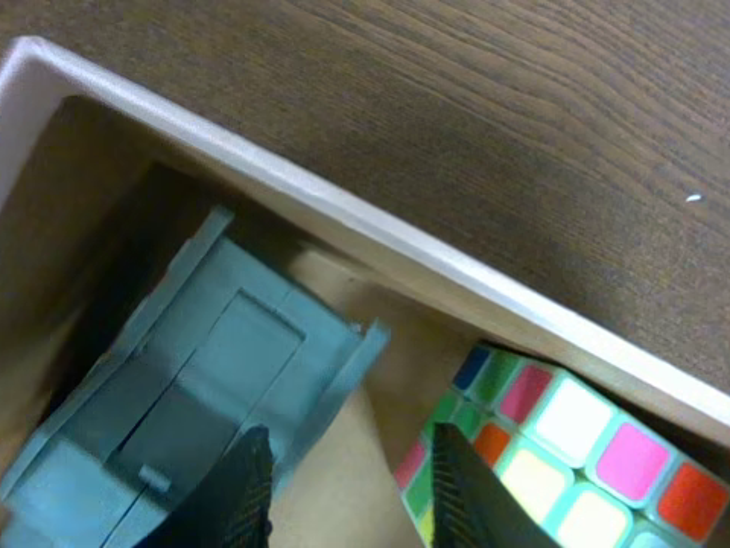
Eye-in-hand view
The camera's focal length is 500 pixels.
### Given pixel <268, 178> and pixel <29, 324>, return the one closer to the camera.
pixel <268, 178>

### Not the pixel distance, the real one: how far is pixel <720, 102> from pixel <137, 96> in mm?
215

### Estimate the distance from the camera to pixel <12, 187>. Measure in mm.
76

### Camera distance of pixel <137, 96> in mm?
68

### Work out how far pixel <720, 102> is from the camera's viewpoint. Measure in mm.
195

### At what distance from the camera does pixel <637, 439> appear in mm?
134

### What depth does the camera see pixel <587, 279> at in mm?
187

